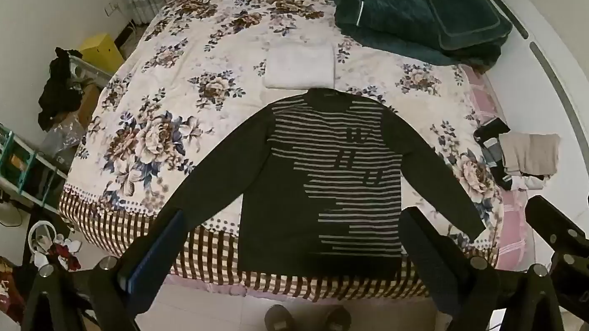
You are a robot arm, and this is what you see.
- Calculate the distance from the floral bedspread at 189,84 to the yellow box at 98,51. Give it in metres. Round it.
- The distance is about 1.14 metres.
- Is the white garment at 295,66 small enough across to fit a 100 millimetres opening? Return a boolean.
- False
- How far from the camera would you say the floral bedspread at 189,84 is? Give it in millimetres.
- Approximately 953 millimetres.
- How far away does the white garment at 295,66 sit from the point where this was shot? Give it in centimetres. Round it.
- Close to 94 centimetres.
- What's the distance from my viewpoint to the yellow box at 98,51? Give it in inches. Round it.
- Around 55 inches.
